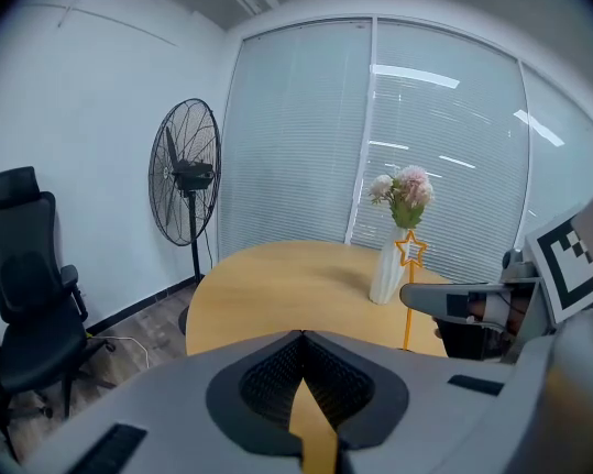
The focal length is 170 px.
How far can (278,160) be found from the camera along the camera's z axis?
1093 millimetres

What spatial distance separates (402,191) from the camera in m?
0.31

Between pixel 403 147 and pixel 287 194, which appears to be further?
pixel 287 194

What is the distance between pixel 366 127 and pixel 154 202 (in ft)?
4.71

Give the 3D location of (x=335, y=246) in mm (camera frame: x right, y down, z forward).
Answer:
(209, 53, 887)

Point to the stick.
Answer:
(408, 326)

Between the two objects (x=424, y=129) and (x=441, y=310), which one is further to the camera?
(x=424, y=129)

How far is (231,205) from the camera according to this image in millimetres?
1329

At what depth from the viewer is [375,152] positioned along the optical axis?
2.795ft

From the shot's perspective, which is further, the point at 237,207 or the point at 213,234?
the point at 213,234

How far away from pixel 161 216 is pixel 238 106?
3.345 feet

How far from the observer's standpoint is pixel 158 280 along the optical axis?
1243 mm

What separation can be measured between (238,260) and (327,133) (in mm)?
900

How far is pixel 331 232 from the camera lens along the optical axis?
1046 millimetres

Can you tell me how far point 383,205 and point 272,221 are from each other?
0.75 metres

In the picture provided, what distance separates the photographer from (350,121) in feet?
2.85

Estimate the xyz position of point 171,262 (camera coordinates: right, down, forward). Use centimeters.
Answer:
(-116.0, 21.7, 133.5)

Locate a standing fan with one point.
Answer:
(186, 169)

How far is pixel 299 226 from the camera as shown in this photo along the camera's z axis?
112.7 centimetres
